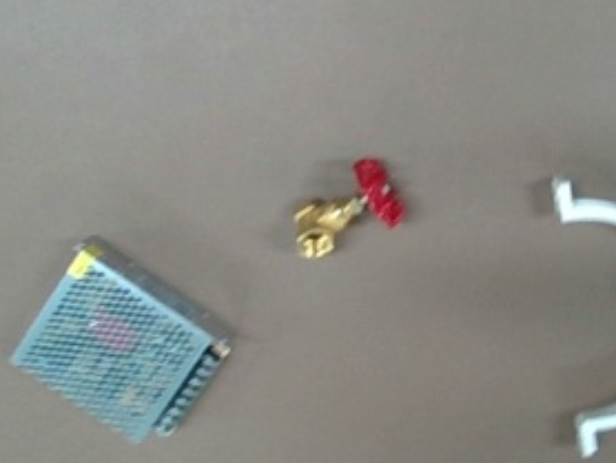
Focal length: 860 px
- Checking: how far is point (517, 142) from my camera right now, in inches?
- Close to 23.4 in.
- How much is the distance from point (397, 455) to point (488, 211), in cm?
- I get 19.6 cm.
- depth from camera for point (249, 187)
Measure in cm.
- Approximately 61.7 cm.
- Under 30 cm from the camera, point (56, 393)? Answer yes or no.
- No.
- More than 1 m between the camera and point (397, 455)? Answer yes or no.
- No.
